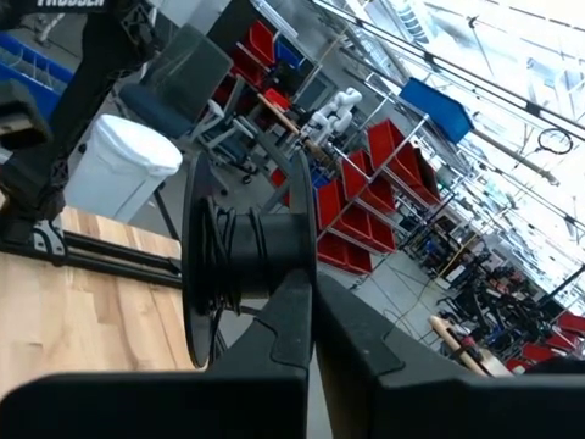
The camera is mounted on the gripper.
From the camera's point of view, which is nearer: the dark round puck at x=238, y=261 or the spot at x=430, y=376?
The spot at x=430, y=376.
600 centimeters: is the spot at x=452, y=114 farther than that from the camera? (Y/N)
N.
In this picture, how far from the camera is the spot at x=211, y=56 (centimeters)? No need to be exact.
290 centimeters.
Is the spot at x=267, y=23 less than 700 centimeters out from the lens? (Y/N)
Y.
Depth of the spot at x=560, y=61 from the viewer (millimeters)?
3778 millimeters.
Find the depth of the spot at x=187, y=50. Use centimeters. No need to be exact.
291 centimeters.
